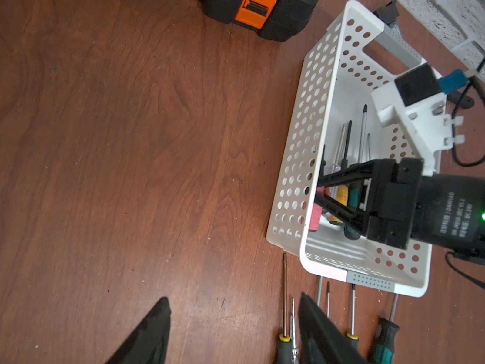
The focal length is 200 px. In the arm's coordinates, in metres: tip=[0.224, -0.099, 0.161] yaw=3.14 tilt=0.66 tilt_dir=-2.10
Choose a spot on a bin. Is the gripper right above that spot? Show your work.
Bin: at (321, 94)
Spot straight below the gripper: (185, 247)
Error right in the image ≈ 0.140 m
Error up in the image ≈ 0.163 m
Image right, in the arm's axes = (cos(yaw), sin(yaw)) = (cos(3.14), sin(3.14)) = (-1.000, 0.002)
Image up, in the arm's axes = (-sin(yaw), cos(yaw)) = (-0.002, -1.000)
Move = error right × image right + error up × image up = 0.140 × (-1.000, 0.002) + 0.163 × (-0.002, -1.000) = (-0.140, -0.163) m
Target = tip + move = (0.224, -0.099) + (-0.140, -0.163) = (0.084, -0.262) m
Length of the move = √((-0.140)² + (-0.163)²) = 0.215 m
Lined up (within 0.02 m)? 0.215 ≥ 0.02, so no
